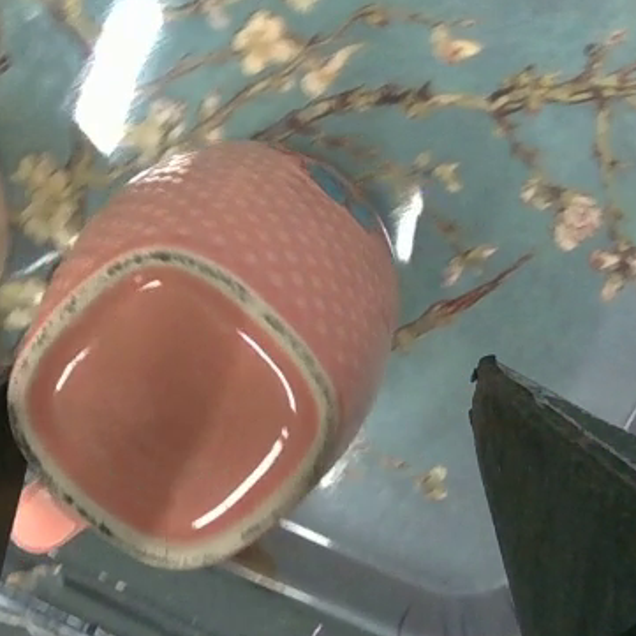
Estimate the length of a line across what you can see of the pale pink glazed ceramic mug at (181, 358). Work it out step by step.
Real size ≈ 5.5 cm
Endpoints: (45, 297), (352, 436)
Size in pixels = √((352 − 45)² + (436 − 297)²) = 337 px
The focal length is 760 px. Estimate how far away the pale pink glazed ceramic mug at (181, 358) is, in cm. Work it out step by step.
Depth = focal length × real size ÷ size in pixels = 760 × 5.5 ÷ 337 = 12.4 cm
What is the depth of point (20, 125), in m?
0.219
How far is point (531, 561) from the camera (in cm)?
11.8
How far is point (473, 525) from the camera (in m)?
0.231
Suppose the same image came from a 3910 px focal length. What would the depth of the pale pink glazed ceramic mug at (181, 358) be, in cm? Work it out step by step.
Depth = focal length × real size ÷ size in pixels = 3910 × 5.5 ÷ 337 = 63.8 cm
